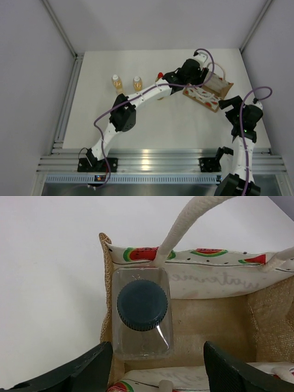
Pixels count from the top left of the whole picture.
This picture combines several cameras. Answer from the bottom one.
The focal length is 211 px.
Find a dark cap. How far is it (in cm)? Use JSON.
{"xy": [142, 306], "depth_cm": 14.5}
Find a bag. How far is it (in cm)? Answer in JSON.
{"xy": [280, 314], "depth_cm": 23.0}
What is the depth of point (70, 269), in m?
0.334
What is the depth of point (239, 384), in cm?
8.3
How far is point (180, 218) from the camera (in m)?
0.115
